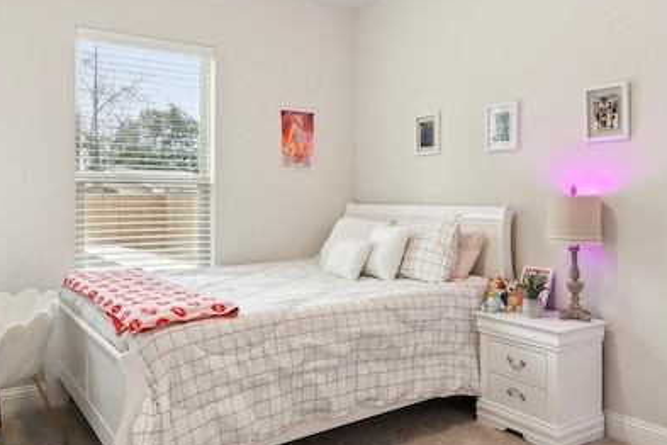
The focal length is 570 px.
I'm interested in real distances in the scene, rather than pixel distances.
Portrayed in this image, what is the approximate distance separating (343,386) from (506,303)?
102 cm

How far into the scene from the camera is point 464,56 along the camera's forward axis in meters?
3.53

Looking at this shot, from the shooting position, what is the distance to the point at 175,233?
3.84 metres

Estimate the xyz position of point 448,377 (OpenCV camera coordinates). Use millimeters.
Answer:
(587, 783, 2882)

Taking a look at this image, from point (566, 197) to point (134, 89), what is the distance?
2.65m

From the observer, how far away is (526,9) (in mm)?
3130

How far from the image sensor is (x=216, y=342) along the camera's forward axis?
2211 millimetres

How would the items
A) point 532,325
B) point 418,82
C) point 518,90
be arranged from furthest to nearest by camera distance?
point 418,82 > point 518,90 > point 532,325

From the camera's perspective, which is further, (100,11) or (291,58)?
(291,58)

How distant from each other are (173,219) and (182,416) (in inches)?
76.5

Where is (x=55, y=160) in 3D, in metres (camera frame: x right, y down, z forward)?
(-1.61, -0.36, 3.38)

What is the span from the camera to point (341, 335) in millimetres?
2548

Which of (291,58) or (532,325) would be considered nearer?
(532,325)

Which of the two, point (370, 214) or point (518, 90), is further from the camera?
point (370, 214)

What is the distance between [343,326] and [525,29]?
1951 millimetres

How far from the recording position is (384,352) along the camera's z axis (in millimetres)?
2705

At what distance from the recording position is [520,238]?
321 cm

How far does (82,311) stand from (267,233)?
1564 millimetres

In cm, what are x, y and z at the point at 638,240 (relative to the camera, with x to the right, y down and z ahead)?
(145, 8, 265)

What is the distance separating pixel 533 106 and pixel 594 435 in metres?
1.72

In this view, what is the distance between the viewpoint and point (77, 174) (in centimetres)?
346

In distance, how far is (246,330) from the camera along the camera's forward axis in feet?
7.54

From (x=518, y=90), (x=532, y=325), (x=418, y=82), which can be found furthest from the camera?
(x=418, y=82)
